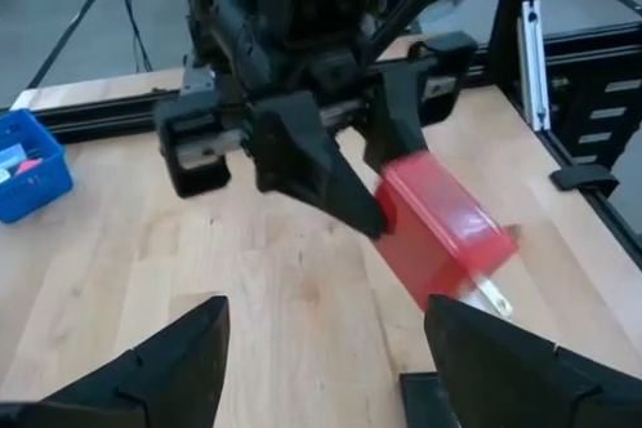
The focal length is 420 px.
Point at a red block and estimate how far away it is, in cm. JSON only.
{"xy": [445, 245], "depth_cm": 15.5}
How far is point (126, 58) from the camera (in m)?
2.610
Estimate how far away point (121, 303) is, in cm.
40.0
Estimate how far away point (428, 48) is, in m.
0.222
